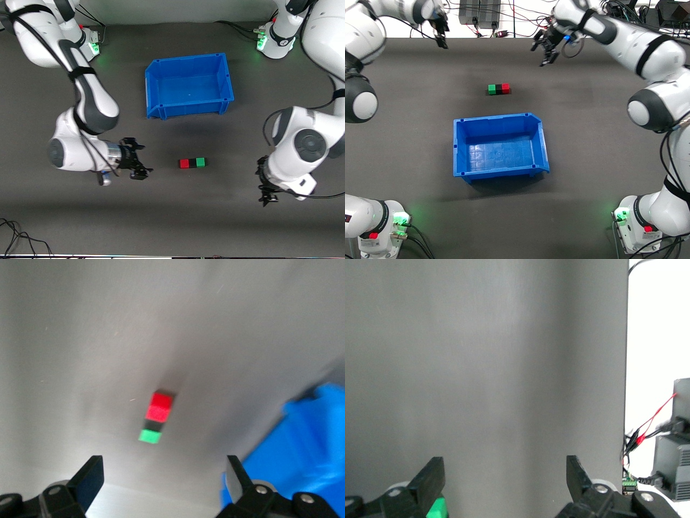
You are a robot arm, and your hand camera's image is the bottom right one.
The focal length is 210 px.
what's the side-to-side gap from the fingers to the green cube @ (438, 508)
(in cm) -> Left: 13.5 cm
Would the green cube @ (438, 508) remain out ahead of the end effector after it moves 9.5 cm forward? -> Yes
